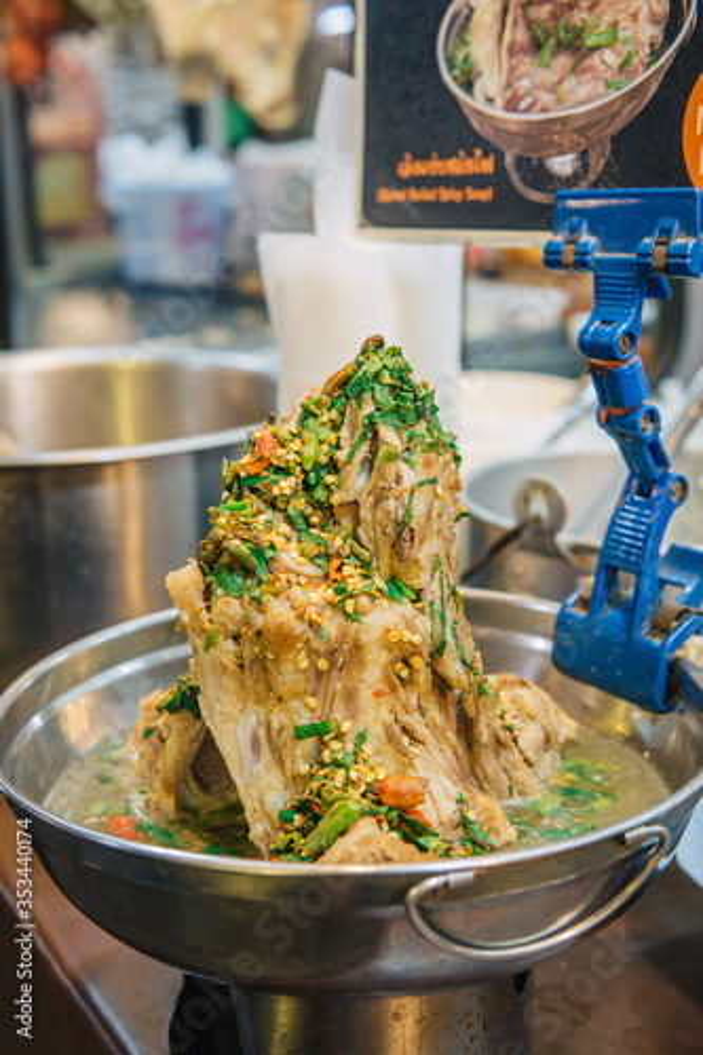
Planning a pinch grasp on the pork meat piece at (340, 600): how wide is it?
1. 270 mm
2. 113 mm
3. 175 mm

2

